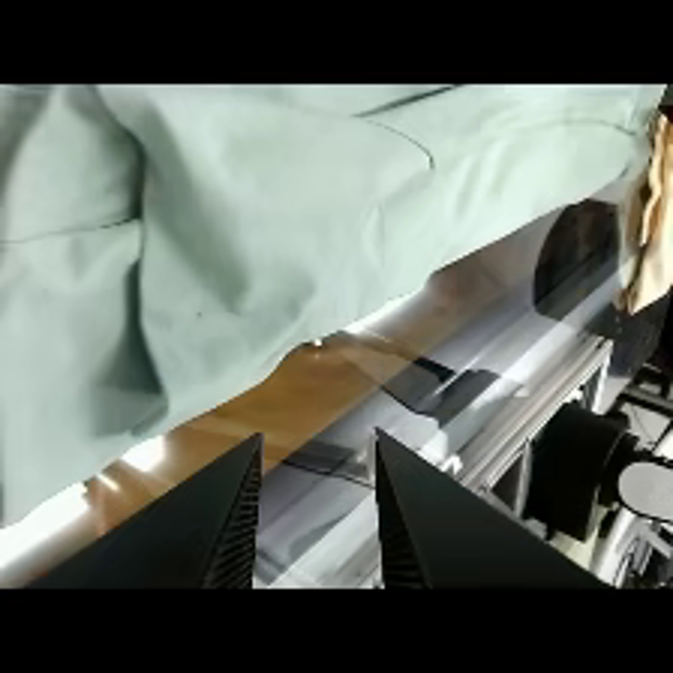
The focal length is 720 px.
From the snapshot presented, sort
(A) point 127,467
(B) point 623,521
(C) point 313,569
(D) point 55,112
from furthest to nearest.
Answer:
1. (B) point 623,521
2. (C) point 313,569
3. (A) point 127,467
4. (D) point 55,112

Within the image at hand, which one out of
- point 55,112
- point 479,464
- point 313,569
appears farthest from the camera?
point 479,464

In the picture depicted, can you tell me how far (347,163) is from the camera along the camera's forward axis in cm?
39.4

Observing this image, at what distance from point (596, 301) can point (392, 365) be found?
1.392 ft

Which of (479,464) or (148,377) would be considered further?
(479,464)

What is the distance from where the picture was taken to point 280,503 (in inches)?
19.27

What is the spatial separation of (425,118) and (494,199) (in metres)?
0.133

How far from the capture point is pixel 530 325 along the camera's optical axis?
739mm

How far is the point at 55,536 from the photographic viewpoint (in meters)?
0.341

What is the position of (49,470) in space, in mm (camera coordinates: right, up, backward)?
(-117, -54, -321)

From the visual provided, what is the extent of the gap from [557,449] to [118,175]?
614 millimetres

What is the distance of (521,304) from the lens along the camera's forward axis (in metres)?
0.706

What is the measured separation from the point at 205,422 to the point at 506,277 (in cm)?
35.9

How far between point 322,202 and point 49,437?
0.603 feet

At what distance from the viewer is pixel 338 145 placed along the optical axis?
383 mm

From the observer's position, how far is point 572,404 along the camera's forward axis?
0.817 metres

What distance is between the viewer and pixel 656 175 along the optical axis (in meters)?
0.841

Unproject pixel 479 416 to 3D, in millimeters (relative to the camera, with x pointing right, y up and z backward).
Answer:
(154, -63, -672)

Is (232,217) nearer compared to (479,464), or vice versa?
(232,217)

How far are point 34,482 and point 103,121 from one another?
157 millimetres

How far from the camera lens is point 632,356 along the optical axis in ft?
3.666

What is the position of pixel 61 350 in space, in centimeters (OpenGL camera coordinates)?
(-10.6, -0.1, -30.3)

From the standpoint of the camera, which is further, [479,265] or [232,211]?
[479,265]
